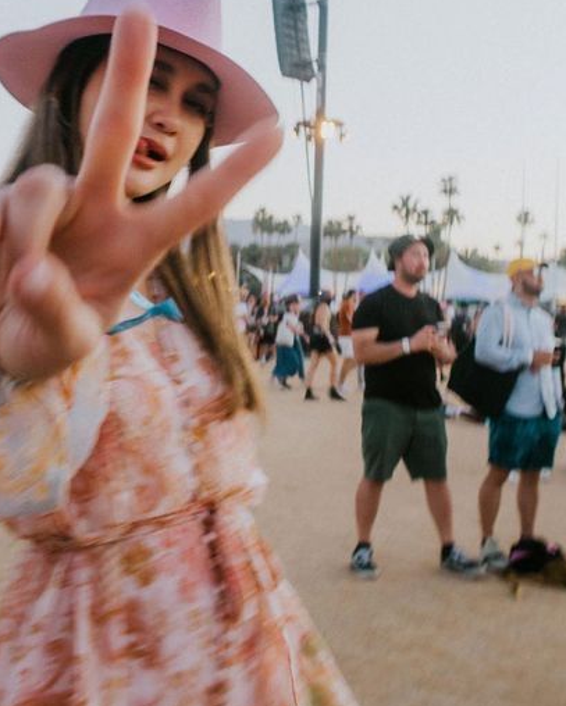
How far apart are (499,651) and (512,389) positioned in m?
1.73

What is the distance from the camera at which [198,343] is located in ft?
4.39

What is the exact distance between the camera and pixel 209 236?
1542 mm

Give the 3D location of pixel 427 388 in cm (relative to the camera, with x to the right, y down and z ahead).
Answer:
(83, 20, 492)

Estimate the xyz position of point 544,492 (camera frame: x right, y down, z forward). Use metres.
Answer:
(2.07, 1.11, 6.88)

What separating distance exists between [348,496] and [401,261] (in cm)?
246

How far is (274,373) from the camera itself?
1473 cm

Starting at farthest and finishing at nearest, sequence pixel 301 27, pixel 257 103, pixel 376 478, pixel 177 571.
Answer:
pixel 301 27 → pixel 376 478 → pixel 257 103 → pixel 177 571

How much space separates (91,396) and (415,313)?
4.10 meters

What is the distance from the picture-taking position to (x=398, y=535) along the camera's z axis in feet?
18.4

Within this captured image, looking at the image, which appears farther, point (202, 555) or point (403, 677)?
point (403, 677)

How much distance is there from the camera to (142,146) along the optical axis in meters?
1.22

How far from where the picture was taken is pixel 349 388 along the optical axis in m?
14.5

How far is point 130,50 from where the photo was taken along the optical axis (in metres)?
0.84

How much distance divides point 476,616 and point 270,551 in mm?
3125

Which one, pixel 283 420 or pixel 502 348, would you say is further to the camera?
pixel 283 420

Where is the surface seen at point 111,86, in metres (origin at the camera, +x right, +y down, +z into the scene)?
(-0.17, -0.27, 0.84)

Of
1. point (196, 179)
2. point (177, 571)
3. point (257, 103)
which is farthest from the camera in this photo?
point (257, 103)

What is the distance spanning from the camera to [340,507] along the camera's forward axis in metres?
6.36

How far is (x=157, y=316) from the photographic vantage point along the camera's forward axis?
130cm

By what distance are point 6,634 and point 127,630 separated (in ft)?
0.65

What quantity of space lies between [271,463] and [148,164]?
6711mm

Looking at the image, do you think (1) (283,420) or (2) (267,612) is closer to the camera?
(2) (267,612)
